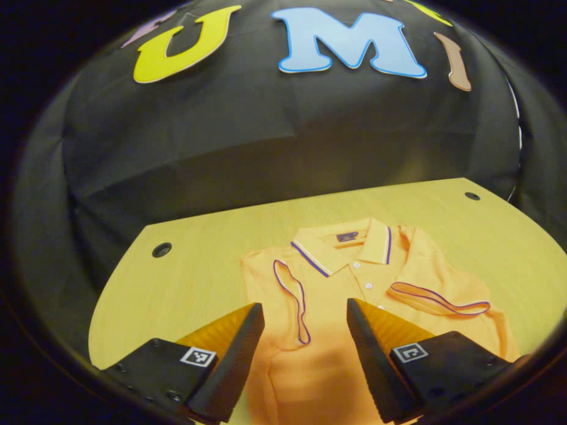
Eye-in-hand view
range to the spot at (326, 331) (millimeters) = 182
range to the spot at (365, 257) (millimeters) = 270
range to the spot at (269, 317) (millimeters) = 209
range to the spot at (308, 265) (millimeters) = 288
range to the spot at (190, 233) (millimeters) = 436
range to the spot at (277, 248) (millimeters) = 338
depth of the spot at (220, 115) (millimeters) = 398
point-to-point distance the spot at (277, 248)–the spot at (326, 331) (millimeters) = 186
